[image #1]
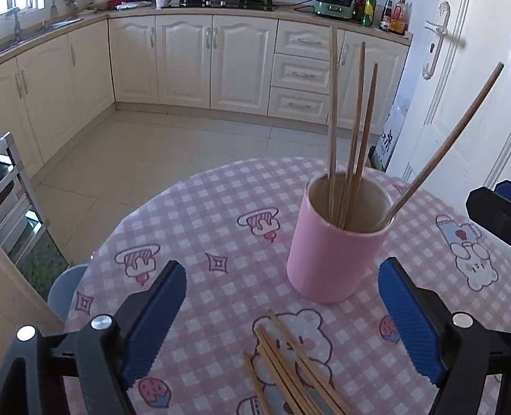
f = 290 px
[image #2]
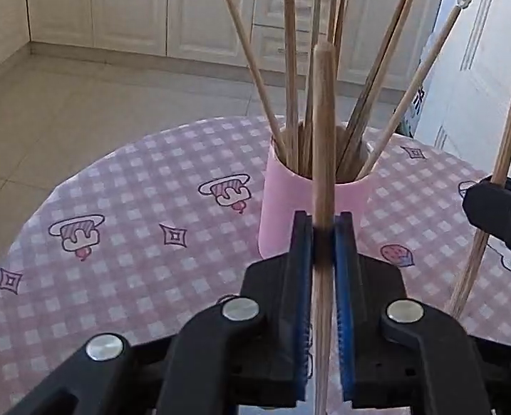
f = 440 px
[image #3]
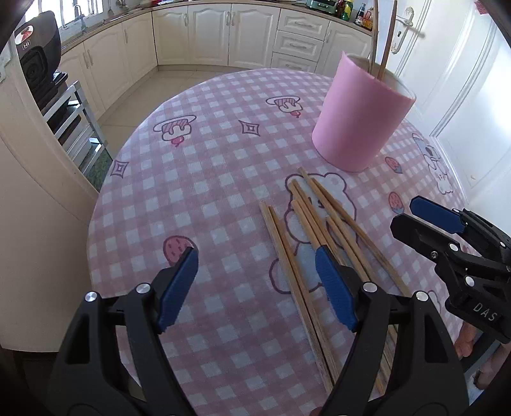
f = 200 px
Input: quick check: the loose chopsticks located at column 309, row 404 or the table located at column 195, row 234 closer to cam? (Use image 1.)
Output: The loose chopsticks.
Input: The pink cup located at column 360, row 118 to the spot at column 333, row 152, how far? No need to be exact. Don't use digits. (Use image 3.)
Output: Fifty-three millimetres.
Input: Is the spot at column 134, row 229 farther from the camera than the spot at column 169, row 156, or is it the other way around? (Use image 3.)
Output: The spot at column 169, row 156.
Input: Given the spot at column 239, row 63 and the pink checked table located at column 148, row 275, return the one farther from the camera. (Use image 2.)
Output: The spot at column 239, row 63.
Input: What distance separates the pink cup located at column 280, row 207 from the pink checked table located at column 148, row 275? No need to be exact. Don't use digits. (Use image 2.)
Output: One hundred twenty-three millimetres.
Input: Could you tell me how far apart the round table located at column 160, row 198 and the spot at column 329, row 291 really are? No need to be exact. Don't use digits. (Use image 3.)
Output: One hundred fifty millimetres.
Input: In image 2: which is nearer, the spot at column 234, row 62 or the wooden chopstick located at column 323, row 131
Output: The wooden chopstick located at column 323, row 131.
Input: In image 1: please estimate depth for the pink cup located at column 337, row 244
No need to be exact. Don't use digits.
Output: Two hundred thirteen millimetres.
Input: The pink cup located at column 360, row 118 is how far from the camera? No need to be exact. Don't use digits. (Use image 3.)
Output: One hundred forty-five millimetres.
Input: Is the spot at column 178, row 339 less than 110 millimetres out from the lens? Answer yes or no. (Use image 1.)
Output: No.
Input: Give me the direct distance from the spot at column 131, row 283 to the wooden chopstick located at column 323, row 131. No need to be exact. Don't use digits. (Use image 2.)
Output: Two hundred fifty-five millimetres.
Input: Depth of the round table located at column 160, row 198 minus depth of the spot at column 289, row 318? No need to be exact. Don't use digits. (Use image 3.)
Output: Thirty-six millimetres.
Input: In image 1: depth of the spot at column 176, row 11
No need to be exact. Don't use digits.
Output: One thousand four hundred sixty-seven millimetres.
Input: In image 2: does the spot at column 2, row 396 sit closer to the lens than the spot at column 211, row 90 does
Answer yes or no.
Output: Yes.
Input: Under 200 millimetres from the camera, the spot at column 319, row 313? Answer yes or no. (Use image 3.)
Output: Yes.
